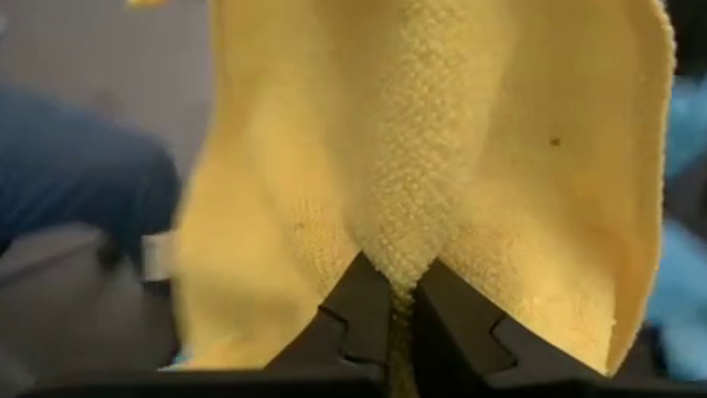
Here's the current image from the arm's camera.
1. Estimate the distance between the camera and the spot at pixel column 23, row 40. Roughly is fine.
1.8 m.
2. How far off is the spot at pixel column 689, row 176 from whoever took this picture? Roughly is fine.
0.6 m.
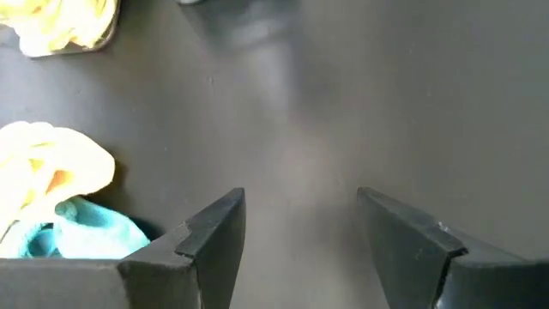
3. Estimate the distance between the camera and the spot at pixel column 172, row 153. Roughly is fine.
0.3 m.
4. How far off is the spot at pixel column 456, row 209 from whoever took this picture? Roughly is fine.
0.2 m.
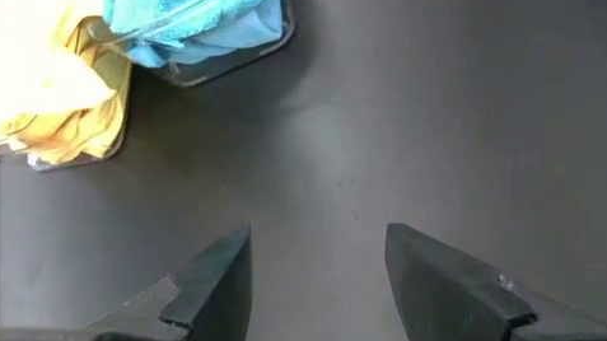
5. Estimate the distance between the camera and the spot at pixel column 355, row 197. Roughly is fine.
0.3 m.
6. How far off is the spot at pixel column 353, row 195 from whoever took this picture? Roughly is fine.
0.3 m.
